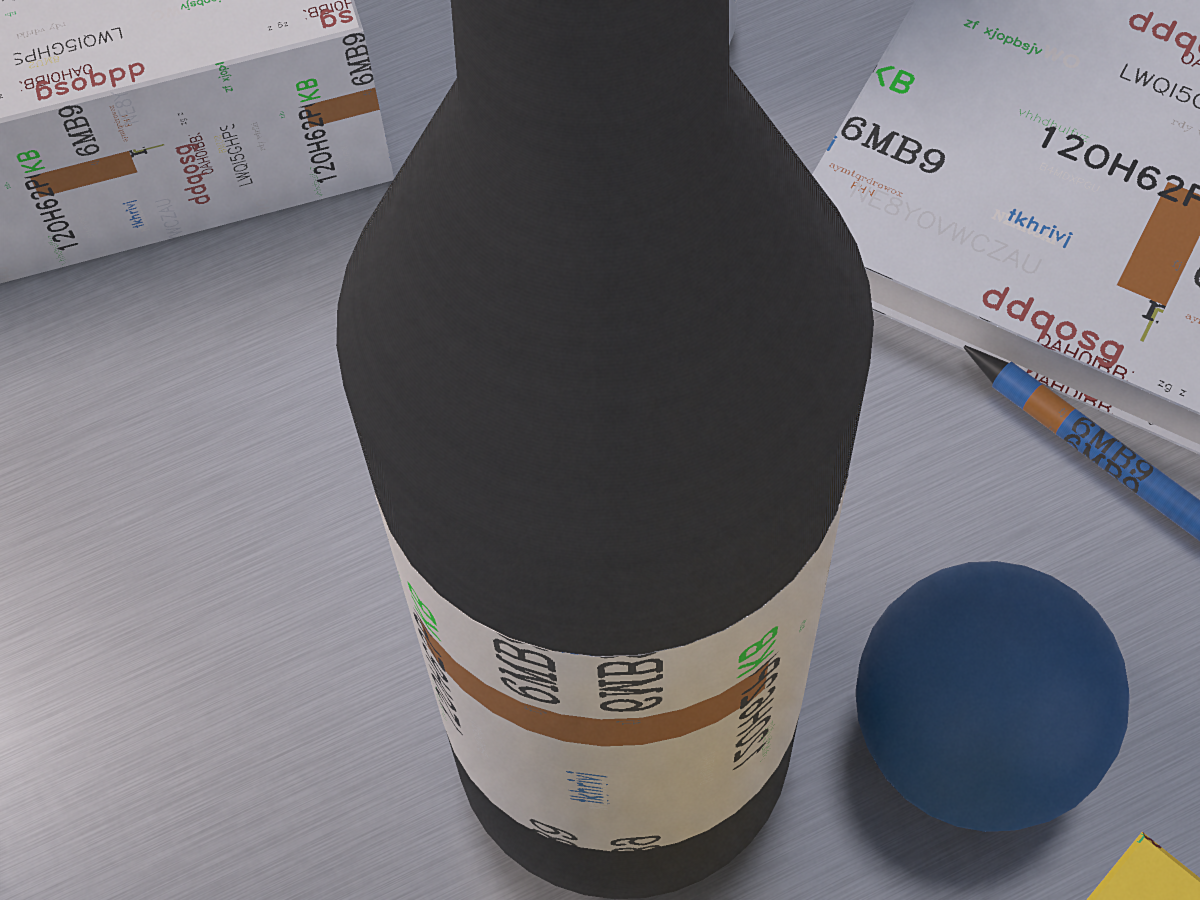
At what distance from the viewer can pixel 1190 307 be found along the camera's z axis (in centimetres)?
47.0

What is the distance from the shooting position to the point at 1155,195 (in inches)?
19.07

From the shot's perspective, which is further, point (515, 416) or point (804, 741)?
point (804, 741)

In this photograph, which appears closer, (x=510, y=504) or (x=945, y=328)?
(x=510, y=504)

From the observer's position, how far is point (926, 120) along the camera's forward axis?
496mm

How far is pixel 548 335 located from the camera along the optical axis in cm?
23.8

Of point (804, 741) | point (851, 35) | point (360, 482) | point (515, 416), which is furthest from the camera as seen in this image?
point (851, 35)

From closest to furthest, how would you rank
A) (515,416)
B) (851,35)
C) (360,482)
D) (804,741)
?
1. (515,416)
2. (804,741)
3. (360,482)
4. (851,35)

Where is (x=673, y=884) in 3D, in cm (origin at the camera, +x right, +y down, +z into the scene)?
(1.6, 9.3, 42.3)

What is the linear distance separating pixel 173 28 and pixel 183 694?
0.507ft

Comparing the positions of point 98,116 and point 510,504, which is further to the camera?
point 98,116

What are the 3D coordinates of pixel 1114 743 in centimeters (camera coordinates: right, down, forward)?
(10.5, 6.0, 40.1)

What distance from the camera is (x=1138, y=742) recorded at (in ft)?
1.446

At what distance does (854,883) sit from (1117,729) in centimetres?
6.8

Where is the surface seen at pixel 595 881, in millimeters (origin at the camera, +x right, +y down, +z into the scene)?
(-1, 91, 416)

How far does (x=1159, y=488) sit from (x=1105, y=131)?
95mm

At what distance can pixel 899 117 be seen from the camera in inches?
19.55

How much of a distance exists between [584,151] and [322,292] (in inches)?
11.44

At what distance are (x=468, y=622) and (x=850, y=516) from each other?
0.186 metres

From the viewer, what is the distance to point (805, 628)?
333 millimetres

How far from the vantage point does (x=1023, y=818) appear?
401 mm

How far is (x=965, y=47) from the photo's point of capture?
0.506 meters
